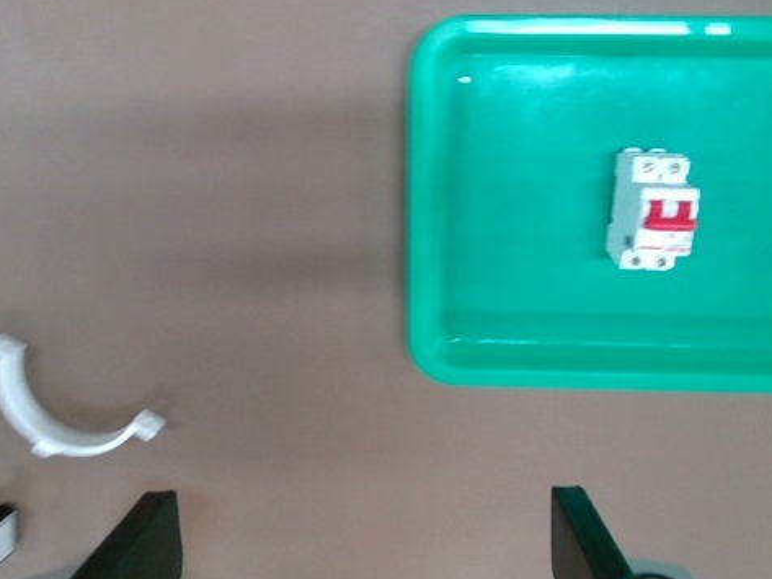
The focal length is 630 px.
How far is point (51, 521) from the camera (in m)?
0.58
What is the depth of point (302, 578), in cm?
58.5
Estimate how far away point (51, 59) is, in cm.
45.3
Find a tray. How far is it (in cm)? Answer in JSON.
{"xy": [501, 203], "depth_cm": 46.8}
